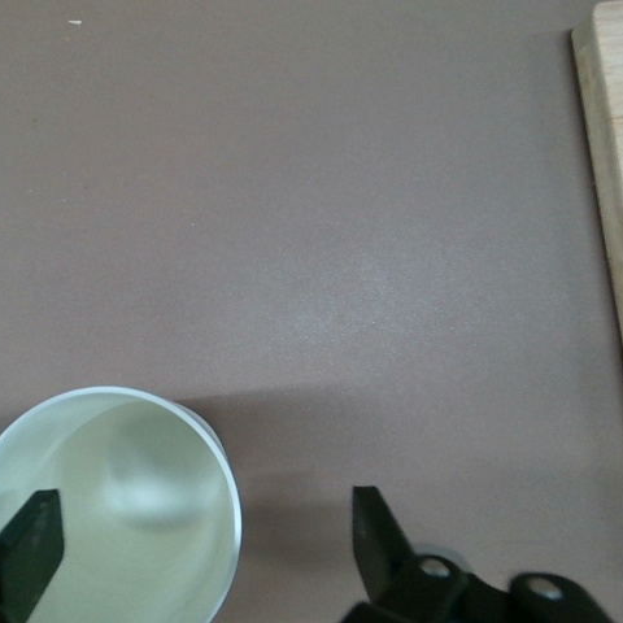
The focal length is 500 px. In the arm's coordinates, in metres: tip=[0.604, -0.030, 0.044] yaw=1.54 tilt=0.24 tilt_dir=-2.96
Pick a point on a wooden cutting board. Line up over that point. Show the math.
Wooden cutting board: at (614, 44)
Going straight down, the gripper lands at: (220, 469)
Gap right in the image ~ 0.171 m
Gap up in the image ~ 0.175 m
Image right, in the arm's axes = (cos(yaw), sin(yaw)) = (cos(1.54), sin(1.54)) = (0.031, 1.000)
Image up, in the arm's axes = (-sin(yaw), cos(yaw)) = (-1.000, 0.031)
Move = gap right * image right + gap up * image up = 0.171 * (0.031, 1.000) + 0.175 * (-1.000, 0.031) = (-0.170, 0.176) m
New position = tip + move = (0.604, -0.030) + (-0.170, 0.176) = (0.434, 0.146) m
Length of the move = sqrt((-0.170)**2 + 0.176**2) = 0.245 m
Lined up before moving (within 0.02 m)? 0.245 >= 0.02, so no
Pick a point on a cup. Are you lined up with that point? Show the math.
Cup: at (135, 464)
Going straight down, the gripper lands at: (220, 469)
Gap right in the image ~ -0.035 m
Gap up in the image ~ 0.002 m
Image right, in the arm's axes = (cos(yaw), sin(yaw)) = (cos(1.54), sin(1.54)) = (0.031, 1.000)
Image up, in the arm's axes = (-sin(yaw), cos(yaw)) = (-1.000, 0.031)
Move = gap right * image right + gap up * image up = -0.035 * (0.031, 1.000) + 0.002 * (-1.000, 0.031) = (-0.003, -0.035) m
New position = tip + move = (0.604, -0.030) + (-0.003, -0.035) = (0.601, -0.065) m
Length of the move = sqrt((-0.003)**2 + (-0.035)**2) = 0.035 m
Lined up (within 0.02 m)? 0.035 >= 0.02, so no
